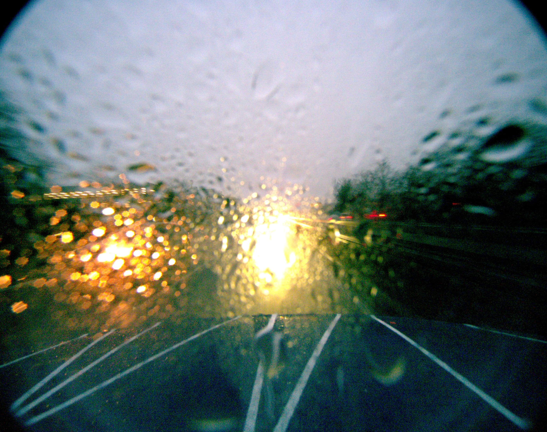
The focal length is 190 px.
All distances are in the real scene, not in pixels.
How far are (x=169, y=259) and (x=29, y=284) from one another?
340cm

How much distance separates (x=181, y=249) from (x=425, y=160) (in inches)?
1345

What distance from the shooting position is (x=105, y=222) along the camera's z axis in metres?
20.9

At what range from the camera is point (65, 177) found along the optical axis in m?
17.0

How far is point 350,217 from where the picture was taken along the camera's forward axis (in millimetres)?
28078

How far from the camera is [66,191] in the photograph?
1727 cm

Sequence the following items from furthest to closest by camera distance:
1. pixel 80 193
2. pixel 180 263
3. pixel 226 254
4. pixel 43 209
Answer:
pixel 80 193 → pixel 43 209 → pixel 226 254 → pixel 180 263

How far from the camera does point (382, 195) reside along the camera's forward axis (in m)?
38.1

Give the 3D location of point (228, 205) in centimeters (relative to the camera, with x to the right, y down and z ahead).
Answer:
(-1790, -486, 7535)

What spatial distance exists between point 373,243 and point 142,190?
3399cm

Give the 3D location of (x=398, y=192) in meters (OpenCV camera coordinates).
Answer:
(20.69, -4.33, 32.17)

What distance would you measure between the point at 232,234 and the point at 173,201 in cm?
2765

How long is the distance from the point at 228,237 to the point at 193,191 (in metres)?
33.3

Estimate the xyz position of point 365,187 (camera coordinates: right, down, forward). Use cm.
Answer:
(2179, -732, 4598)

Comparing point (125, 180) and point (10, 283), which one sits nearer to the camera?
point (10, 283)

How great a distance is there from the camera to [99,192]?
2221 centimetres

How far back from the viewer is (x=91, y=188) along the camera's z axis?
1996 centimetres

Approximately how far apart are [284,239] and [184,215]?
34.5 m

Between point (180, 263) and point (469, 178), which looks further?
point (469, 178)

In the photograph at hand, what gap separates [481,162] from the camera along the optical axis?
1815 centimetres

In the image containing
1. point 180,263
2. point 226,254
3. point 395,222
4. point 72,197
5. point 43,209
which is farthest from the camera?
point 395,222

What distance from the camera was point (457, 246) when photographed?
9.83 ft

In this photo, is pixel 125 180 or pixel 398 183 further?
pixel 398 183
